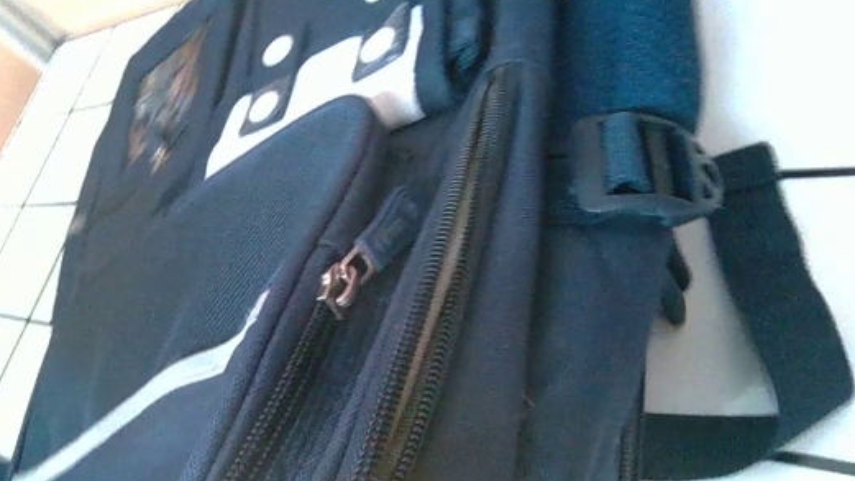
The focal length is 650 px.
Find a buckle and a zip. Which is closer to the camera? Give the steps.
Buckle: pixel (637, 164), depth ~ 16.9 cm
Zip: pixel (419, 366), depth ~ 13.0 cm
Comparison: 13.0 < 16.9
Closer to the camera: zip
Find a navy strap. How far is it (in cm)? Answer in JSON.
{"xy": [775, 296], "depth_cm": 20.6}
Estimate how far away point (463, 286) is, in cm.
14.5
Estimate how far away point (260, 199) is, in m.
0.211
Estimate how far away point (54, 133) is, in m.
0.595
